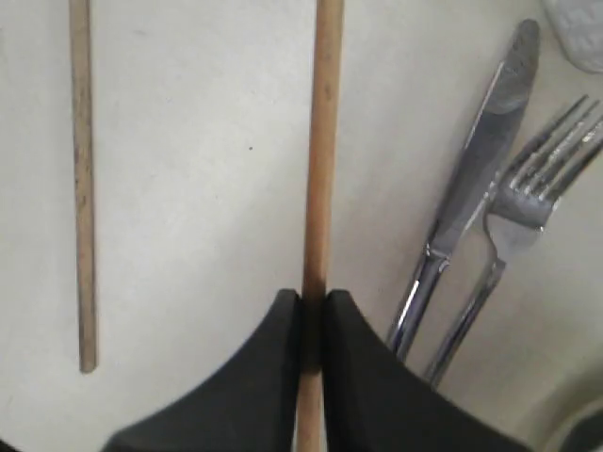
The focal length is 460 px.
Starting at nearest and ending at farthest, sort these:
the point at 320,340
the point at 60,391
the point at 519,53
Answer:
the point at 320,340 < the point at 519,53 < the point at 60,391

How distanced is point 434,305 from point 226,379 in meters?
0.16

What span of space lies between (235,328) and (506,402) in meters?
0.13

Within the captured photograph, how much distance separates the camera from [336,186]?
20.4cm

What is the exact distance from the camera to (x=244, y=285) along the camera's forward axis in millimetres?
215

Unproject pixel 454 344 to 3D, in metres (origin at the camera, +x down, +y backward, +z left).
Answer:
(0.063, -0.216, -0.071)

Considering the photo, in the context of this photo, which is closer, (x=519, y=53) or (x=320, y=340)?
(x=320, y=340)

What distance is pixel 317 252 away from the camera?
0.367ft

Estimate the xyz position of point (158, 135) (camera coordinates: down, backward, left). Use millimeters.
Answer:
(-32, -203, 62)

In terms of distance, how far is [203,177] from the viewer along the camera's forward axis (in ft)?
0.67

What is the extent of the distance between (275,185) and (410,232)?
2.49 inches

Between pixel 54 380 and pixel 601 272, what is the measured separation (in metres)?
0.26

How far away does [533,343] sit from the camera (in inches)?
8.41

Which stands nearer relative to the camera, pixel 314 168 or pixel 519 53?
pixel 314 168

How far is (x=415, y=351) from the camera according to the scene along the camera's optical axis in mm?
218

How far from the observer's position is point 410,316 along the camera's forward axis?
0.21 m

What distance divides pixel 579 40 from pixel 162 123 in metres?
0.17

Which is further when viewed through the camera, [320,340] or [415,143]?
[415,143]

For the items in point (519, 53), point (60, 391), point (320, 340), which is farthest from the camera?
point (60, 391)

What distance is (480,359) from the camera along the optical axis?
216 mm

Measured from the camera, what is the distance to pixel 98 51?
0.20 m

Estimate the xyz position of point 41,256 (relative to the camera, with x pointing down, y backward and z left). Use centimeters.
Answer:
(2.3, -21.6, 11.9)

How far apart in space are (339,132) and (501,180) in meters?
0.07
